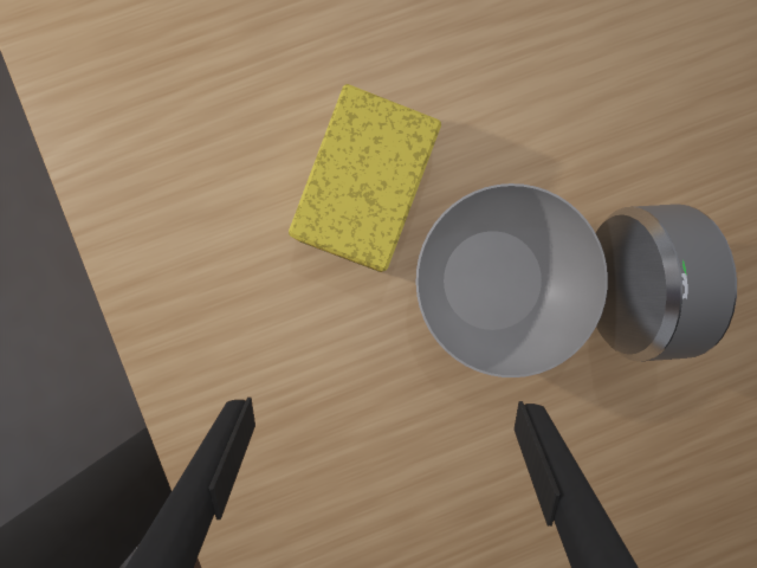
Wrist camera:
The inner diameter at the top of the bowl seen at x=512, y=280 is 10.5 cm.
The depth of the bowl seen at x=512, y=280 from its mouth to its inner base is 3.8 cm.
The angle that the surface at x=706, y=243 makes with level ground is 26°.
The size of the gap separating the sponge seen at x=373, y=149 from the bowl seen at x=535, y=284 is 1.4 cm.
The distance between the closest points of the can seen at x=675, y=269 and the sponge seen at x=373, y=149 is 10.8 cm.
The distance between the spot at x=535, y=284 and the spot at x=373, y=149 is 13.3 cm.
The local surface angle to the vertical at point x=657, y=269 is 0°.
